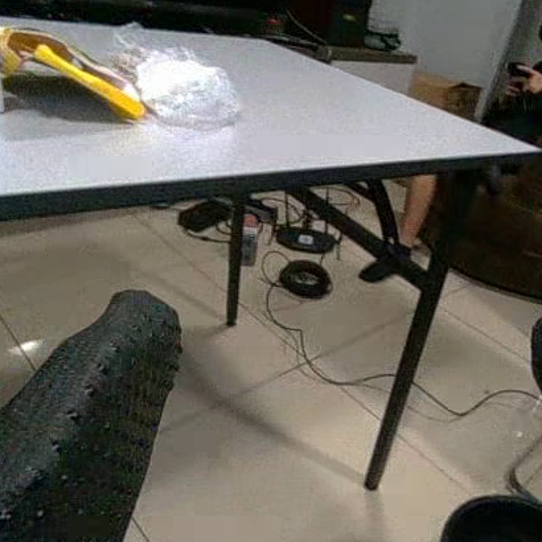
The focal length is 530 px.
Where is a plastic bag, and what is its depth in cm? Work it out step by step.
Pixel: (187, 91)
Edges: (115, 55), (237, 116)
Size in pixels = √((237 − 115)² + (116 − 55)²) = 136 px
Actual size ≈ 14.2 cm
Depth = focal length × actual size ÷ size in pixels = 530 × 14.2 ÷ 136 = 55.3 cm
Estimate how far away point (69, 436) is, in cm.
6.4
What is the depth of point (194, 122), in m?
0.527
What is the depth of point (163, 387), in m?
0.096
